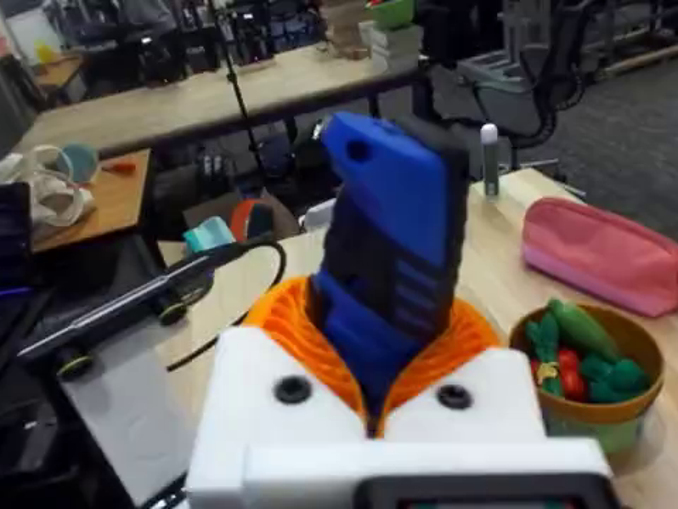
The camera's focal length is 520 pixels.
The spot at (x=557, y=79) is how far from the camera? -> ~190.1 centimetres
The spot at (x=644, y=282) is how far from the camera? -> ~63.6 centimetres
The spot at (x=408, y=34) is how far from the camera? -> ~214.2 centimetres
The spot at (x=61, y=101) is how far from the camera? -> ~332.1 centimetres
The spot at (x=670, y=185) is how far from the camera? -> ~249.2 centimetres
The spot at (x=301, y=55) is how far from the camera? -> ~264.6 centimetres
